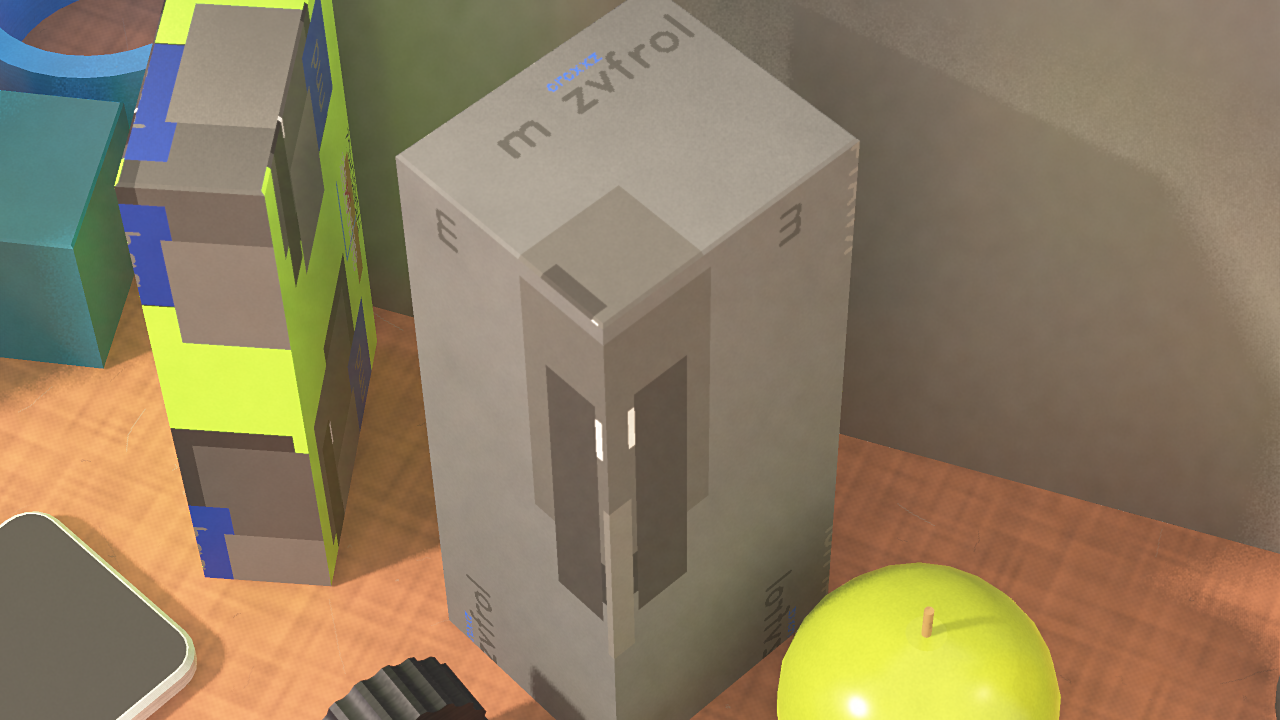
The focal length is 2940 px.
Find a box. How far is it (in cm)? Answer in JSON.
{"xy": [632, 362], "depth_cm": 64.0}
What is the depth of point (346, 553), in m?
0.817
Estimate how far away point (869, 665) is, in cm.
71.9
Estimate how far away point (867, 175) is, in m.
0.752
